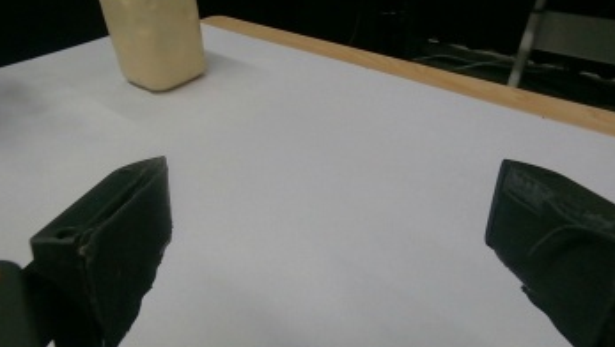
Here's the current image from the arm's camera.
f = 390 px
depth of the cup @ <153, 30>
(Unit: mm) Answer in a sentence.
Along the camera's viewing axis, the cup @ <153, 30> is 384 mm out.
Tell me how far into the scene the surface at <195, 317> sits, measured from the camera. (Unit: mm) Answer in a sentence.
The surface at <195, 317> has a depth from the camera of 216 mm.
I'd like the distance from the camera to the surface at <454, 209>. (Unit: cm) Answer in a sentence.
The depth of the surface at <454, 209> is 28.3 cm.
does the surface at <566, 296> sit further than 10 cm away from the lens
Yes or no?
no
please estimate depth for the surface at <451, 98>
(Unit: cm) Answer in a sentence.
The estimated depth of the surface at <451, 98> from the camera is 41.6 cm.
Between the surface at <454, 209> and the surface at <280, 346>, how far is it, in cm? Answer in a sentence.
The distance separating the surface at <280, 346> and the surface at <454, 209> is roughly 15.7 cm.
